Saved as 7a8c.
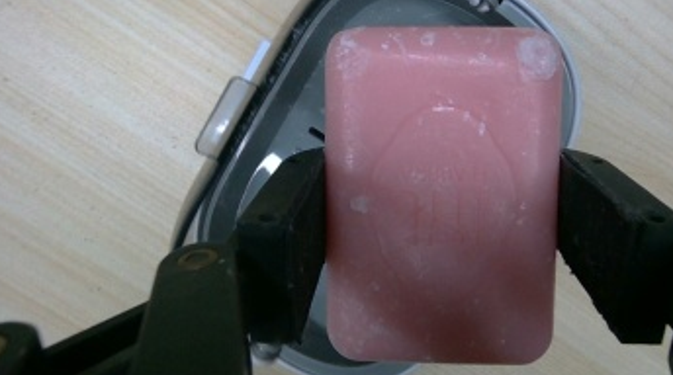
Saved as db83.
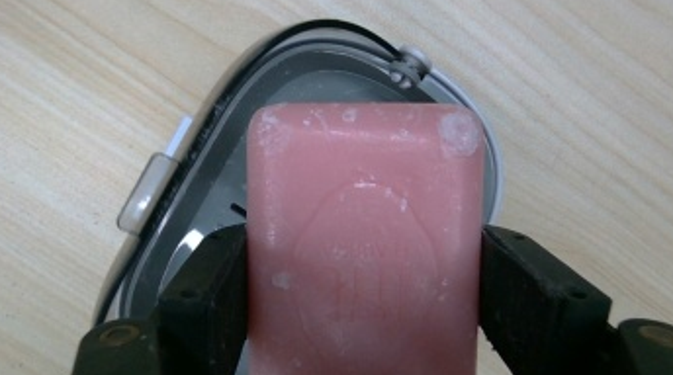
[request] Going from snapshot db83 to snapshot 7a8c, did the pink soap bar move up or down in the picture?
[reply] up
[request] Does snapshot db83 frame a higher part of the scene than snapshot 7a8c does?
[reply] yes
